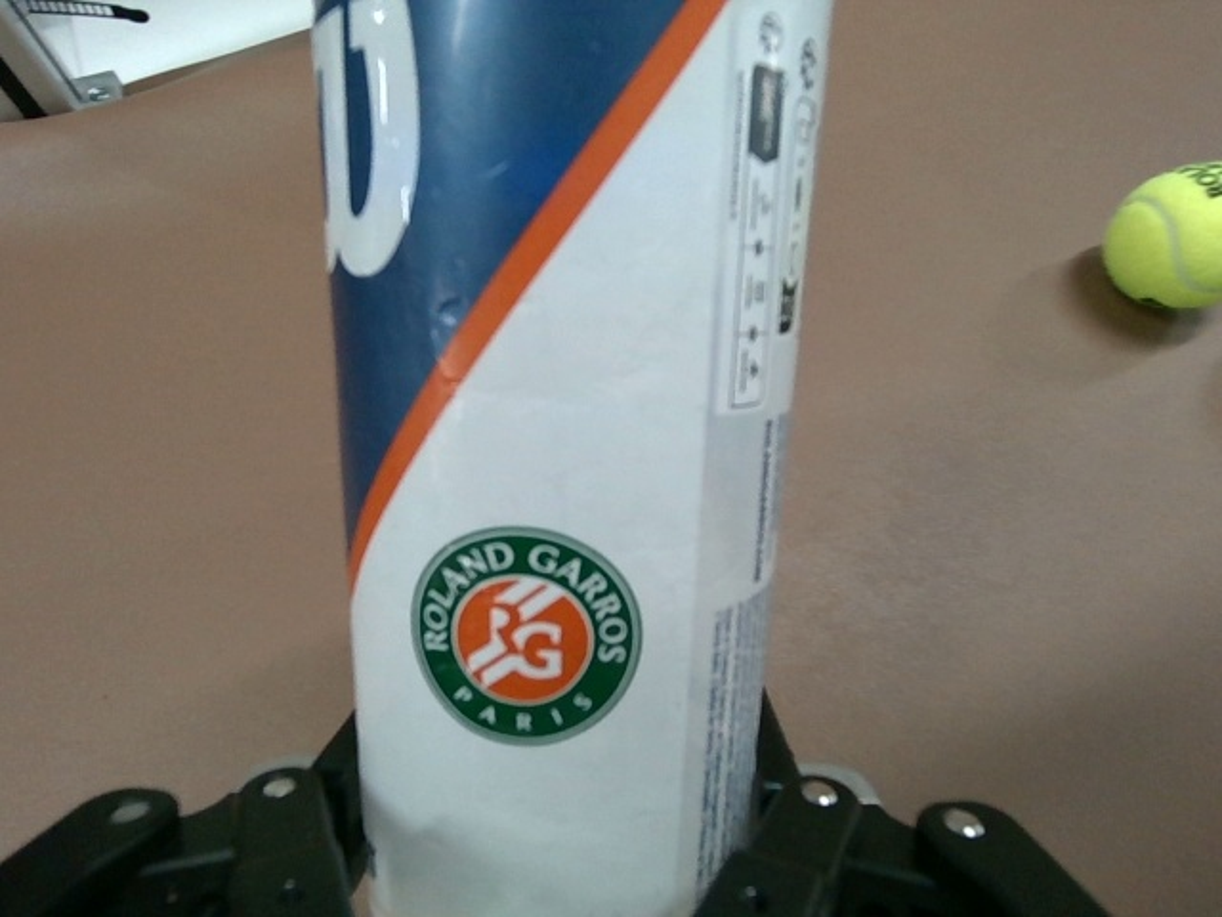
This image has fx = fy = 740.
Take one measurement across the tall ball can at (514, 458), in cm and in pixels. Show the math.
Actual span ≈ 5.6 cm
Edges: (344, 458), (781, 458)
Span in pixels = 781 − 344 = 437 px
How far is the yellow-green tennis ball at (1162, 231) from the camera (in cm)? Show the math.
Actual span ≈ 5.9 cm
Edges: (1162, 174), (1162, 304)
Span in pixels = 304 − 174 = 130 px
Distance = focal length × actual span ÷ span in pixels = 740 × 5.9 ÷ 130 = 33.6 cm
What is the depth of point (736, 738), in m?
0.11
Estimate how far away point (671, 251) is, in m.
0.08
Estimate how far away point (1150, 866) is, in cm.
26.1
